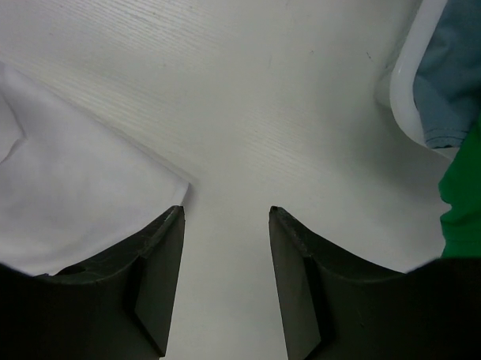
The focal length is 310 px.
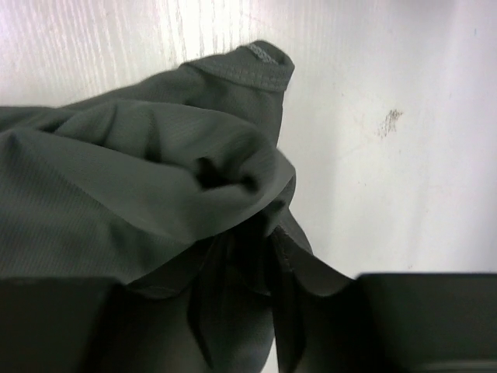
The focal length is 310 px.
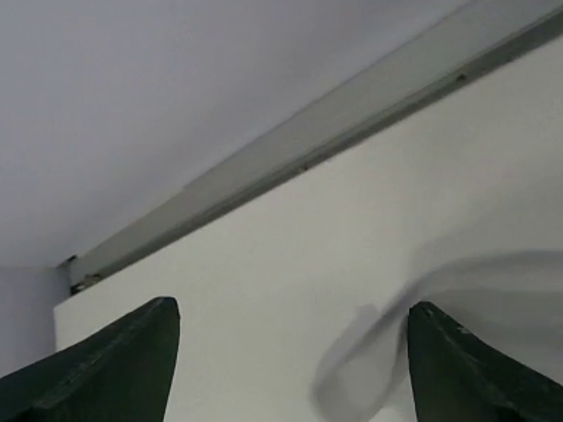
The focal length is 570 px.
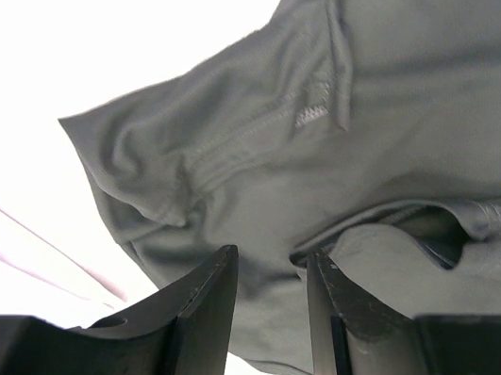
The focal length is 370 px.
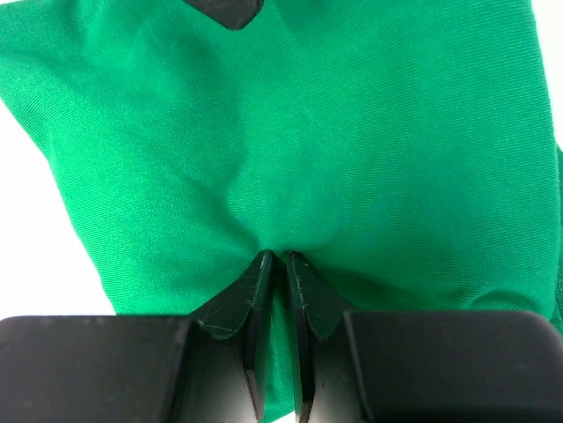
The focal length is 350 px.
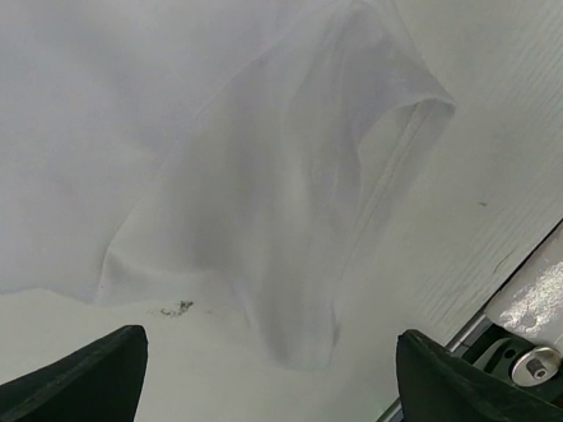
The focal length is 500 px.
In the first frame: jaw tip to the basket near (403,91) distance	5.3 in
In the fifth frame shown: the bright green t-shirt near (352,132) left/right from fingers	right: 0.9 in
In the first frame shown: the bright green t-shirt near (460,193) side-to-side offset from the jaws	right: 5.2 in
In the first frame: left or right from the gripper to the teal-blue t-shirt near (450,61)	right
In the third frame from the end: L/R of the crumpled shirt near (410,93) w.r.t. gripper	right
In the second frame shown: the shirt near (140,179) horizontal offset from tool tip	left: 1.7 in
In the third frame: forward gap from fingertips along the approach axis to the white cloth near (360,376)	0.6 in
